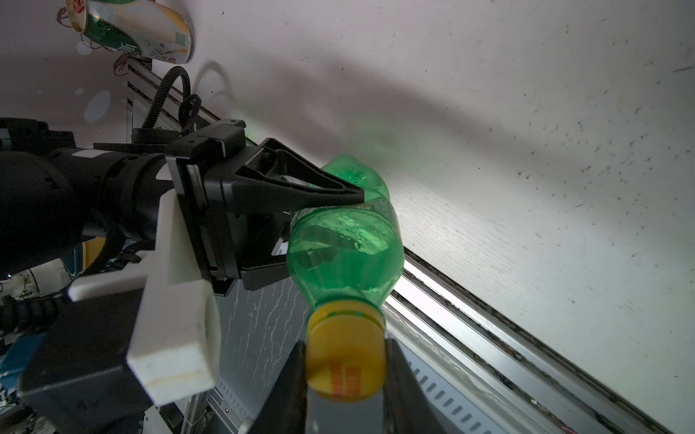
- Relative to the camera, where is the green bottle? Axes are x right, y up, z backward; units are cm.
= (0.0, -1.5, -12.1)
